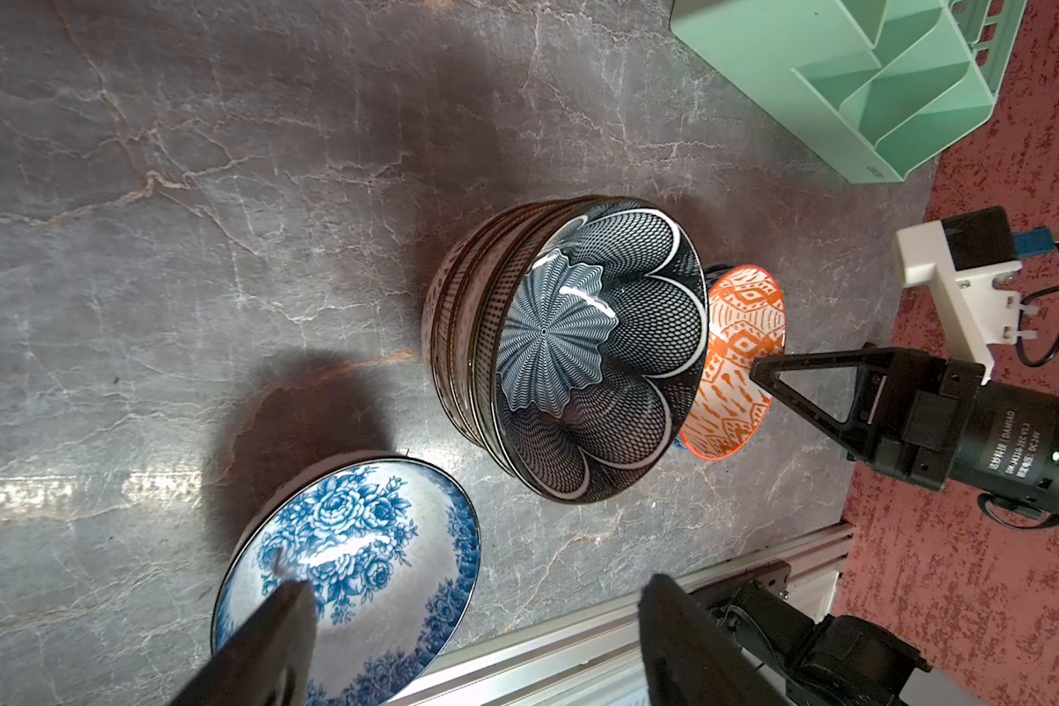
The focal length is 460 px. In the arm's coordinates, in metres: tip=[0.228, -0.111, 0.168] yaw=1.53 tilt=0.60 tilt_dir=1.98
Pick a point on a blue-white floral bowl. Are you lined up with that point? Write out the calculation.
Blue-white floral bowl: at (349, 571)
Spot straight below the gripper: (303, 385)
Offset right in the image ≈ 0.014 m
Offset up in the image ≈ -0.097 m
Image right, in the arm's axes = (cos(yaw), sin(yaw)) = (cos(1.53), sin(1.53)) = (0.041, 0.999)
Image up, in the arm's axes = (-sin(yaw), cos(yaw)) = (-0.999, 0.041)
Move = offset right * image right + offset up * image up = 0.014 * (0.041, 0.999) + (-0.097) * (-0.999, 0.041) = (0.097, 0.010) m
Target = tip + move = (0.228, -0.111) + (0.097, 0.010) = (0.325, -0.101) m
Length of the move = sqrt(0.097^2 + 0.010^2) = 0.098 m
Lined up (within 0.02 m)? 0.098 >= 0.02, so no
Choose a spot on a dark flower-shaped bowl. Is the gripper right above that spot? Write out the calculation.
Dark flower-shaped bowl: at (590, 350)
Spot straight below the gripper: (303, 385)
Offset right in the image ≈ 0.125 m
Offset up in the image ≈ 0.014 m
Image right, in the arm's axes = (cos(yaw), sin(yaw)) = (cos(1.53), sin(1.53)) = (0.041, 0.999)
Image up, in the arm's axes = (-sin(yaw), cos(yaw)) = (-0.999, 0.041)
Move = offset right * image right + offset up * image up = 0.125 * (0.041, 0.999) + 0.014 * (-0.999, 0.041) = (-0.009, 0.125) m
Target = tip + move = (0.228, -0.111) + (-0.009, 0.125) = (0.219, 0.014) m
Length of the move = sqrt((-0.009)^2 + 0.125^2) = 0.125 m
Lined up (within 0.02 m)? 0.125 >= 0.02, so no
